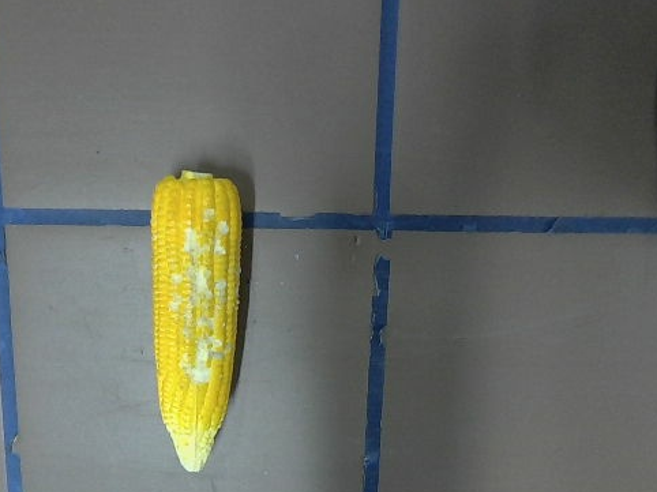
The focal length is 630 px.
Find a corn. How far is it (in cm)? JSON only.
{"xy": [196, 207], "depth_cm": 34.3}
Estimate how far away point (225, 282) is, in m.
0.357
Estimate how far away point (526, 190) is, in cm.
37.6
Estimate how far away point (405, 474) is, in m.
0.418
